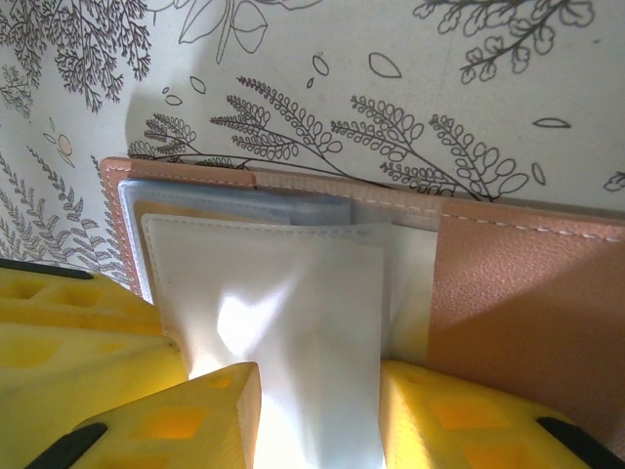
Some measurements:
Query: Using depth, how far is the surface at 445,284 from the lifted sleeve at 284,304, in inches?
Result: approx. 1.5 in
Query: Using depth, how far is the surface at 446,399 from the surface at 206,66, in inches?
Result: approx. 3.5 in
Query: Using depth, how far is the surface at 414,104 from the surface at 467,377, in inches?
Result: approx. 2.2 in
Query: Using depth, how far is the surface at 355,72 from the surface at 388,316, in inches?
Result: approx. 2.0 in
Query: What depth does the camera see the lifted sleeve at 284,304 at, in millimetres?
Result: approx. 90 mm
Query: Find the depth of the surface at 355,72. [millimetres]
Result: approx. 72 mm
